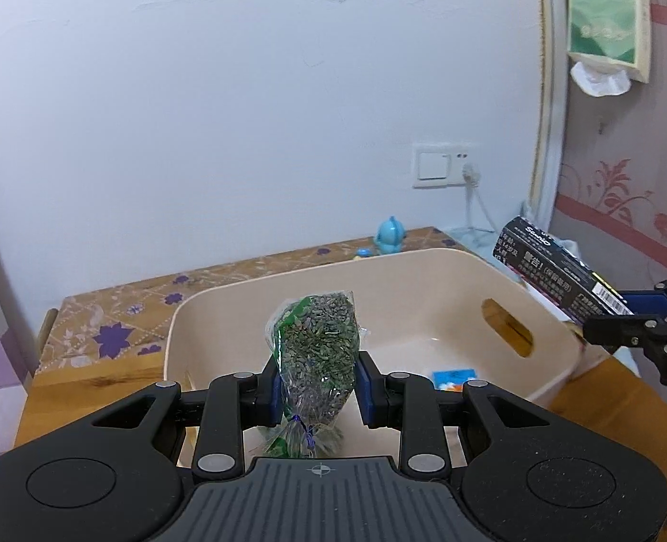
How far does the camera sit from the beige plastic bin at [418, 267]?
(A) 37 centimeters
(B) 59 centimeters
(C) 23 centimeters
A
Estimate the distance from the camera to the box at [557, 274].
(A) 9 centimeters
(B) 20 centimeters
B
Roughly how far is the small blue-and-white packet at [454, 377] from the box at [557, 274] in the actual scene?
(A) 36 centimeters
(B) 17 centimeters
B
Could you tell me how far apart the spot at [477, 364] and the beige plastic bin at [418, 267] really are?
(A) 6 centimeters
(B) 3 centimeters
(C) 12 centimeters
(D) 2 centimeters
C
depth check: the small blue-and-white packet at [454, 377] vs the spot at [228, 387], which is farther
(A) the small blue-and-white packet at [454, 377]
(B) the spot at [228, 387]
A
